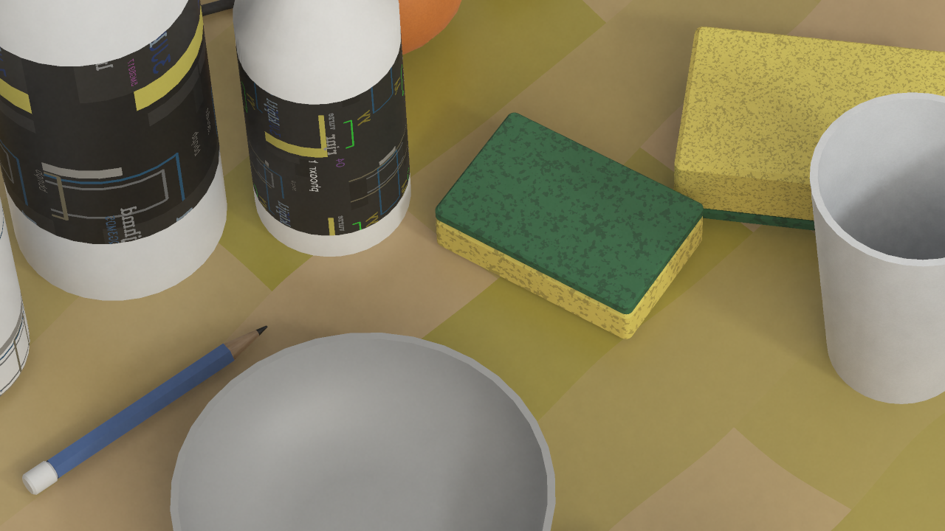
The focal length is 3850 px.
### What is the Euclidean distance between the sponge near column 569, row 225 and the spot at column 371, row 379? Report lengths in m. No need to be exact.
0.1

### For this image, determine the depth of the sponge near column 569, row 225. Report lengths in m. No need to be exact.
1.5

### Give the depth of the pencil near column 136, row 413 relative to the camera. Report lengths in m. No need to be exact.
1.5

### need distance the spot at column 378, row 318 to the pencil near column 136, row 413
Report lengths in m. No need to be exact.
0.1

### Please estimate how far the spot at column 793, row 502 lies from the spot at column 241, row 214. Report lengths in m. No need to be exact.
0.3

### Find the real distance, not the image one, between the spot at column 543, row 161 and the spot at column 325, row 153. Report lengths in m. No need to be exact.
0.1

